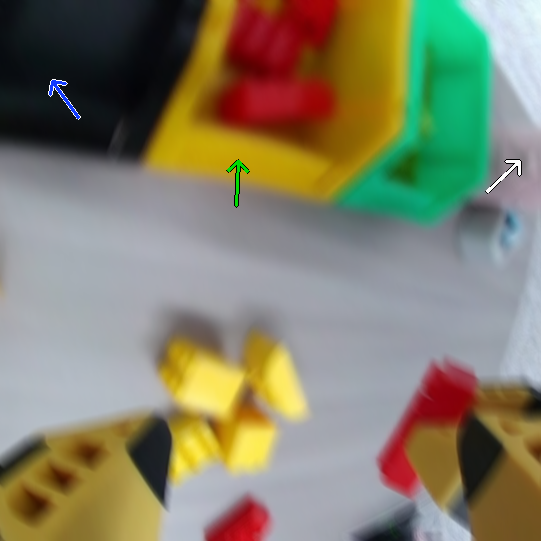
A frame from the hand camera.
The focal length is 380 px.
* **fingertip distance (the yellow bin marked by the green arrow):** 13.7 centimeters
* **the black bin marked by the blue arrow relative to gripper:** 13.1 centimeters left, 10.4 centimeters up and 11.0 centimeters forward
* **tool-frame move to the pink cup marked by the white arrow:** 21.2 centimeters right, 3.1 centimeters up and 26.3 centimeters forward
